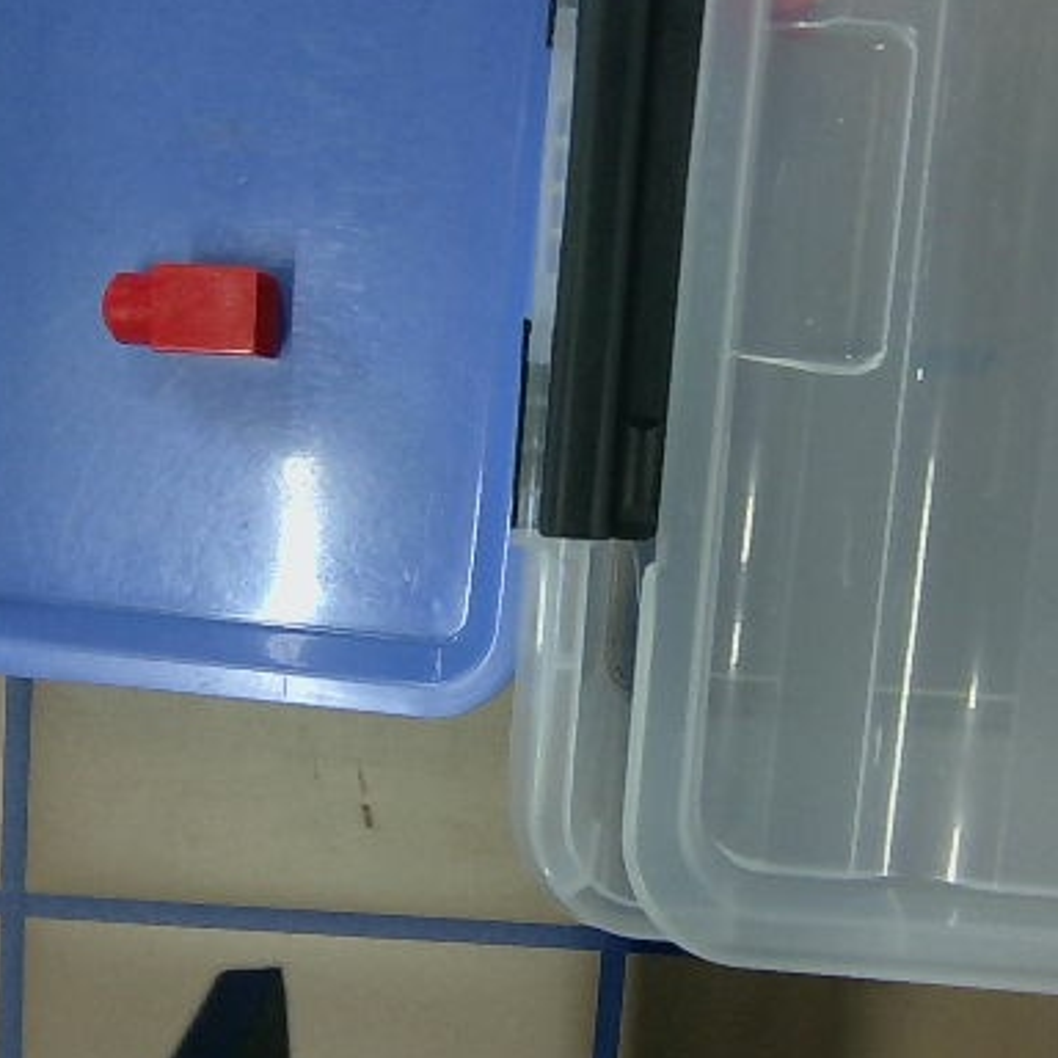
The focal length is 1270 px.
Operator: the red block how wide
Roughly is fine. Don't use digits.
Robot: thirty-three millimetres
Operator: So how long's the red block? Roughly is fine. Don't use digits.
Robot: sixty-four millimetres
